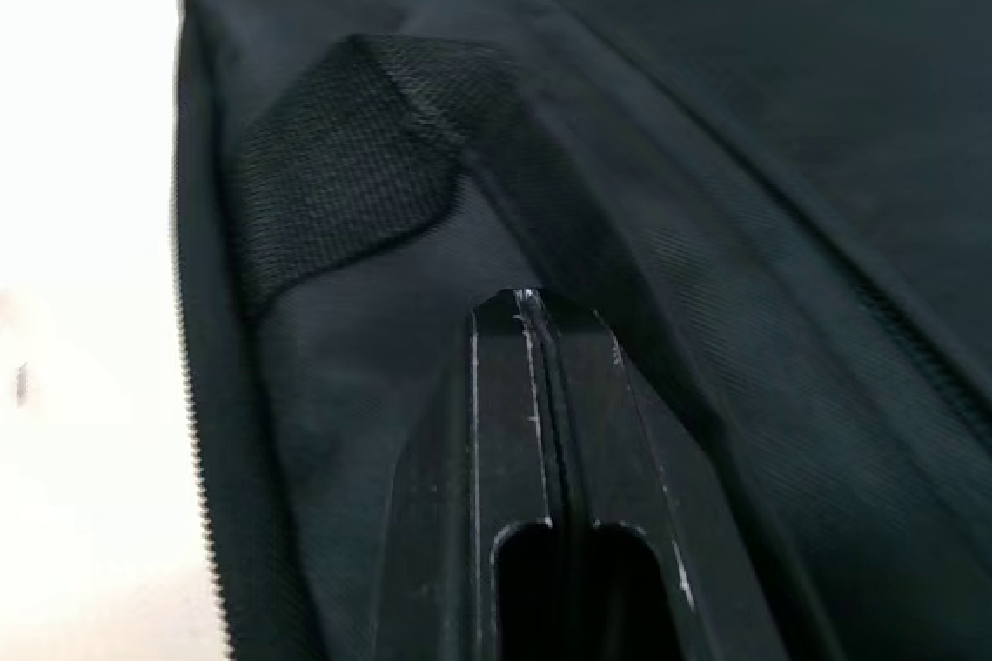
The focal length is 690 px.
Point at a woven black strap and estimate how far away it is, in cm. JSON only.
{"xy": [345, 159], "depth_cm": 12.2}
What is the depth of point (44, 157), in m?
0.194
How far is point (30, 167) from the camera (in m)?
0.193
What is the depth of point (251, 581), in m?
0.083
